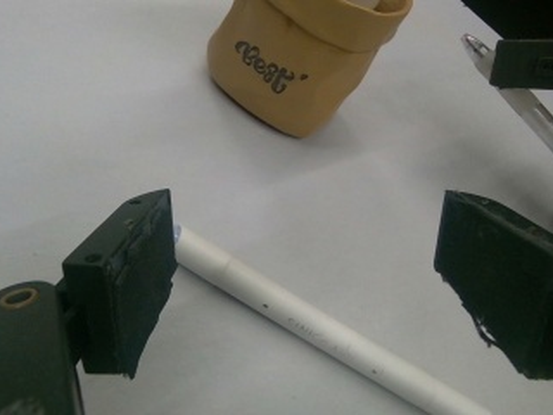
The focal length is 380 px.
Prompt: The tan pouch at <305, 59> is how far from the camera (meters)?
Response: The tan pouch at <305, 59> sits about 0.171 meters away.

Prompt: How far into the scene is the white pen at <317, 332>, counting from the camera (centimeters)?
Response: Approximately 14.1 centimeters.

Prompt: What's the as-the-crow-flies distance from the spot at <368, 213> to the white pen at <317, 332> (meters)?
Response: Around 0.081 meters, point to point.

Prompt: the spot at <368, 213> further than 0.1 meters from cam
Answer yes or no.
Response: yes

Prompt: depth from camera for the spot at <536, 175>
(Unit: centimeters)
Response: Looks like 29.2 centimeters.

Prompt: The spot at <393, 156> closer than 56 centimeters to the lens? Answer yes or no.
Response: yes

